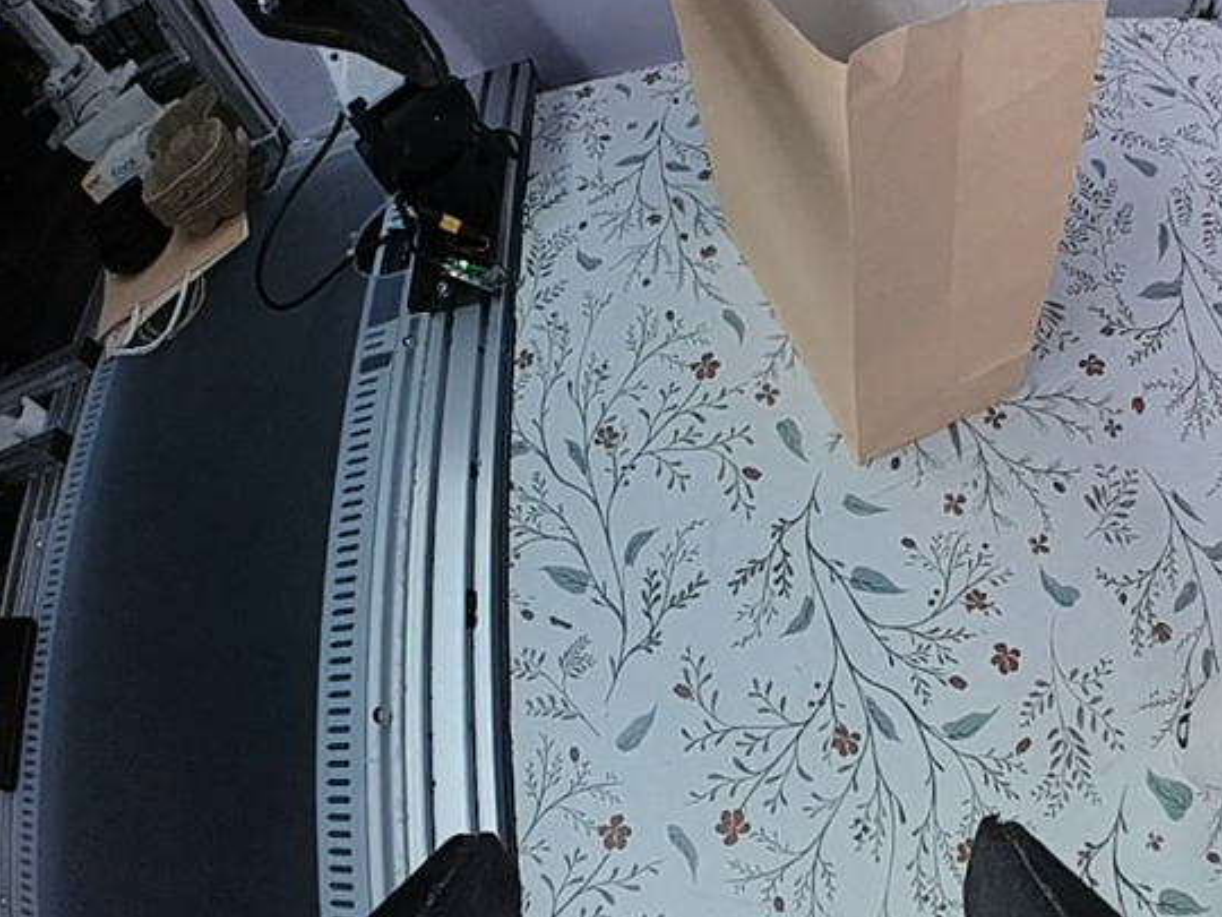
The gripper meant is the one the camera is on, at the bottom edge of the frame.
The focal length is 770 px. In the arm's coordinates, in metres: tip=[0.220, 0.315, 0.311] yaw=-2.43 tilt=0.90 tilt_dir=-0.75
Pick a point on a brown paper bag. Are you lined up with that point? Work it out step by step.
Brown paper bag: pixel (892, 87)
Where the gripper would land if lowered straight down: (814, 834)
Offset right in the picture ~ 0.052 m
Offset up in the picture ~ 0.224 m
Picture right, in the arm's axes = (cos(yaw), sin(yaw)) = (cos(-2.43), sin(-2.43)) = (-0.757, -0.653)
Picture up, in the arm's axes = (-sin(yaw), cos(yaw)) = (0.653, -0.757)
Move = offset right * picture right + offset up * picture up = 0.052 * (-0.757, -0.653) + 0.224 * (0.653, -0.757) = (0.107, -0.204) m
Goal = tip + move = (0.220, 0.315) + (0.107, -0.204) = (0.327, 0.111) m
Length of the move = sqrt(0.107**2 + (-0.204)**2) = 0.230 m
Lined up (within 0.02 m)? 0.230 >= 0.02, so no
